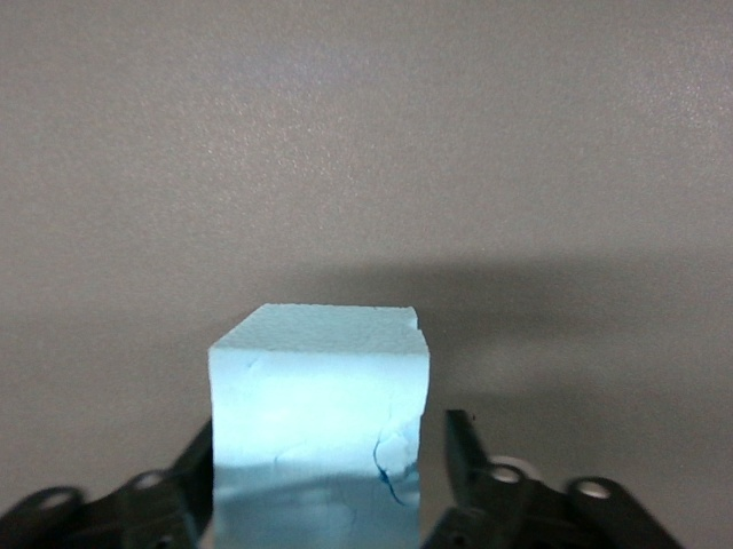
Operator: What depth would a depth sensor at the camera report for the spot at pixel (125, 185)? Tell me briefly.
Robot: It's roughly 6.5 inches from the lens.
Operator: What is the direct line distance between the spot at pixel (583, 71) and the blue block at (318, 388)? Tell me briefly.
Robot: Roughly 5.6 inches in a straight line.
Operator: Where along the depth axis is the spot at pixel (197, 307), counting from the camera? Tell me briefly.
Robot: I'd estimate 6.7 inches.
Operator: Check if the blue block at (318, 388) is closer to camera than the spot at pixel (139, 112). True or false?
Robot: True.
